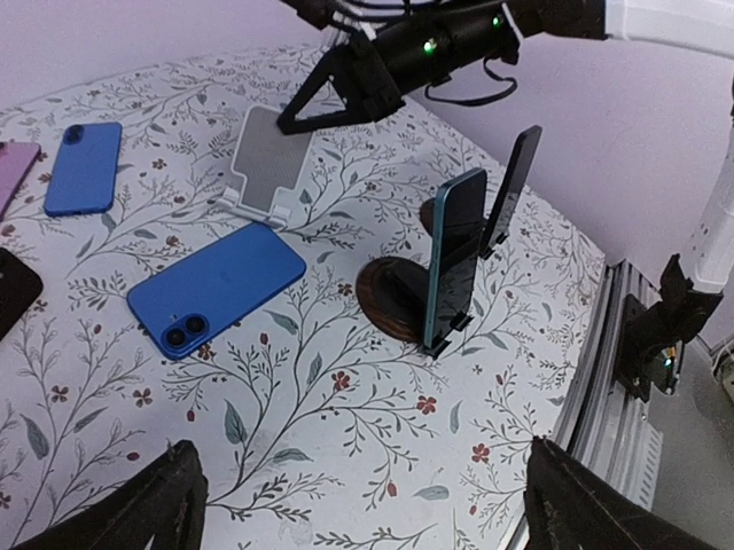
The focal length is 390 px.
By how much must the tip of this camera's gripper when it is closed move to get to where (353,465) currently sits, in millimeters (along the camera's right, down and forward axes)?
(-7, 86, 157)

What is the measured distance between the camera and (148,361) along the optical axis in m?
0.243

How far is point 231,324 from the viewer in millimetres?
284

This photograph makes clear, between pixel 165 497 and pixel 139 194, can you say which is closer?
pixel 165 497

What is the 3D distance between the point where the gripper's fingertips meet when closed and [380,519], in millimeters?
182

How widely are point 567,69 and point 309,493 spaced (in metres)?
0.684

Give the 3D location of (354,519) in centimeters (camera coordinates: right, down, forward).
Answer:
(-0.6, 16.8, 22.5)

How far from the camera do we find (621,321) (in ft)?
1.572

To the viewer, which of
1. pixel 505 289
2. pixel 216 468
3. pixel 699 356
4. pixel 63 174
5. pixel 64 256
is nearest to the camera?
pixel 216 468

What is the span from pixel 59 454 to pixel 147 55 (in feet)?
1.771

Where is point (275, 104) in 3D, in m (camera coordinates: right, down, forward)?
(-0.123, -0.231, 0.508)

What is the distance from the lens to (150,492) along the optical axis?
6.6cm

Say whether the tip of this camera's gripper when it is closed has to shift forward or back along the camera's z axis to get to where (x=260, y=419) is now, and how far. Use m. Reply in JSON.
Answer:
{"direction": "forward", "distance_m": 0.156}

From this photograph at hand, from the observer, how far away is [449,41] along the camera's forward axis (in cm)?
25.5

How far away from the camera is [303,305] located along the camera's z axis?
322mm

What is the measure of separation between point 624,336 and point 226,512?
0.511 metres

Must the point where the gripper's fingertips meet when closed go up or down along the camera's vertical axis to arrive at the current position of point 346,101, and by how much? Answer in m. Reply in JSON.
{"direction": "up", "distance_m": 0.181}

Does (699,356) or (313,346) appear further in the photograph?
(699,356)

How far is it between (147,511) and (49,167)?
1.321ft

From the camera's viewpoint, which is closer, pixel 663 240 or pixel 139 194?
pixel 139 194

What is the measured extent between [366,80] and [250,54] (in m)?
0.464

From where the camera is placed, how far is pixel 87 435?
194 mm

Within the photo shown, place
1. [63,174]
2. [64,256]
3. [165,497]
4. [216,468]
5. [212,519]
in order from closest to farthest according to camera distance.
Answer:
1. [165,497]
2. [212,519]
3. [216,468]
4. [64,256]
5. [63,174]

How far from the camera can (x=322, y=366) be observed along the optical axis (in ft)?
0.962

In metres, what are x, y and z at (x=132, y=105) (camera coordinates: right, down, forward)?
(-0.294, -0.208, 0.409)

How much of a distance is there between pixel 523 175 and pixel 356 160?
0.681 feet

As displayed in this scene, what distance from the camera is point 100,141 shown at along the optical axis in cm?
34.4
